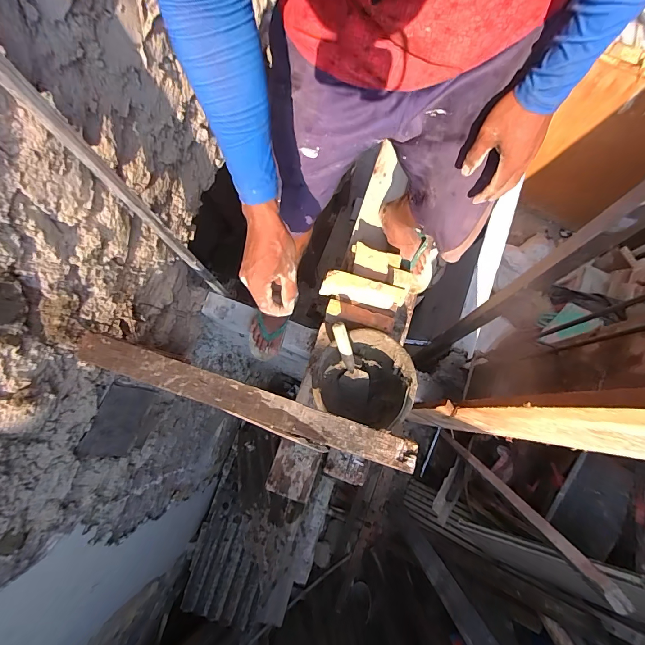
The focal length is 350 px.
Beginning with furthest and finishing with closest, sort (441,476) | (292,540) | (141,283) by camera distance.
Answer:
(441,476) → (292,540) → (141,283)

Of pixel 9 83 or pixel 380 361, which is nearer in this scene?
pixel 9 83

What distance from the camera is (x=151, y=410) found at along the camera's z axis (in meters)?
1.057

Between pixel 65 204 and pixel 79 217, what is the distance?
0.040 m

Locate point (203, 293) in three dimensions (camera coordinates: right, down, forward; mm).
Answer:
(-384, -94, 1130)

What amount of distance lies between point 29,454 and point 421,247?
105.8 cm

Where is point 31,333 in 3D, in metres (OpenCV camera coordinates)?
(-0.496, 0.018, 0.596)

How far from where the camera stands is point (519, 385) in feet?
2.602

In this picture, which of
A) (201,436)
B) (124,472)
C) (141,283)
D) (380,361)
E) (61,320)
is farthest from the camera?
(201,436)

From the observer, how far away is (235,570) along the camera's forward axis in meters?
2.002

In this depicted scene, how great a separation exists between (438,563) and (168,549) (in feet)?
4.952

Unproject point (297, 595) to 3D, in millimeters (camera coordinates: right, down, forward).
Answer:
(-159, 1737, 2223)

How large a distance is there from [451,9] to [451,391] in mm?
925

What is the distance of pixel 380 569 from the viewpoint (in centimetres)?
235.6

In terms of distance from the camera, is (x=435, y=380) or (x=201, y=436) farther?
(x=201, y=436)

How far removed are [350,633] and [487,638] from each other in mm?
847

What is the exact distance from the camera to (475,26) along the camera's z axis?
1.324 ft

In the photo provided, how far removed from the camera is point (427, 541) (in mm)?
2174

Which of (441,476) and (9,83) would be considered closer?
(9,83)

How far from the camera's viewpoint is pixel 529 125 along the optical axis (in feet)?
1.433

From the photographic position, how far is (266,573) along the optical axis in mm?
1952

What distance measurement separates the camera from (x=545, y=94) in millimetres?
401

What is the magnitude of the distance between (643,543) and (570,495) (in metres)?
0.494
